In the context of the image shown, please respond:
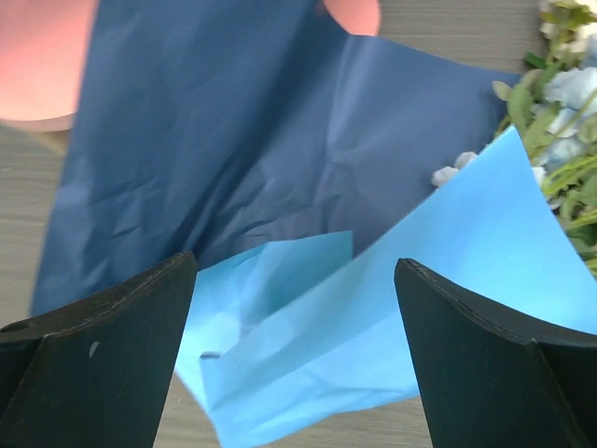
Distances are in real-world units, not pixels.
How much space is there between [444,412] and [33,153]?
0.522 metres

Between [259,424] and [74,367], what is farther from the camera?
[259,424]

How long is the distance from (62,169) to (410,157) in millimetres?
324

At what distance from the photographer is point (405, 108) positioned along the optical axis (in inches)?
15.98

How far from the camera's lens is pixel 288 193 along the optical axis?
0.400 metres

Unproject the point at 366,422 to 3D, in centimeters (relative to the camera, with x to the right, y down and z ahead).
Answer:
(6.2, 18.6, 33.9)

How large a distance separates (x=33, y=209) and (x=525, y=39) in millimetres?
621

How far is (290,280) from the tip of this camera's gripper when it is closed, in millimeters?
179

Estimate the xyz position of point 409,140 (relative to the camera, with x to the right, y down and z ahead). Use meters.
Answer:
(0.121, -0.092, 0.403)

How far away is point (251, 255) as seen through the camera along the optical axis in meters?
0.307

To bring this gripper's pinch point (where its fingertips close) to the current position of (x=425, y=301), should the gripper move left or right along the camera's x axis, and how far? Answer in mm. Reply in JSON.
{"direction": "right", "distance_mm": 43}

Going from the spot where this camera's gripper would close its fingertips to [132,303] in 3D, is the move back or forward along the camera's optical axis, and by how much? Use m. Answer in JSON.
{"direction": "back", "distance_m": 0.053}

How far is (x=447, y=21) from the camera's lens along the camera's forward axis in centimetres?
45.2

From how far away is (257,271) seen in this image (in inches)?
12.52

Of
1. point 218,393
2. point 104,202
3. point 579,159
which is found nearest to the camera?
point 104,202

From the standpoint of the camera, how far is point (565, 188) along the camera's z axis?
13.19 inches

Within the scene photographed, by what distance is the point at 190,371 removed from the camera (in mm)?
353

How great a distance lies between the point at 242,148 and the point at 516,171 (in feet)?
0.731

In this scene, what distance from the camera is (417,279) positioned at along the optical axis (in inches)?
4.95

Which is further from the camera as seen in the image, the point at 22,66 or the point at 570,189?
the point at 570,189

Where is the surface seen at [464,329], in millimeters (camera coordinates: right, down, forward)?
(41, 26, 90)

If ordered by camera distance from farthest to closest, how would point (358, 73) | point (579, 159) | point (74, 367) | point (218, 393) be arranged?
point (358, 73) → point (579, 159) → point (218, 393) → point (74, 367)

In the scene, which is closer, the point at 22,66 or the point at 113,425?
the point at 113,425

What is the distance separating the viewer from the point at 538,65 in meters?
0.414

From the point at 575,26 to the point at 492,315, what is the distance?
0.469 meters

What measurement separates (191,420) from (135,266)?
164 mm

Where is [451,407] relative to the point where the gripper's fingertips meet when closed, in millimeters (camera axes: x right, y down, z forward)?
(43, 31, -53)
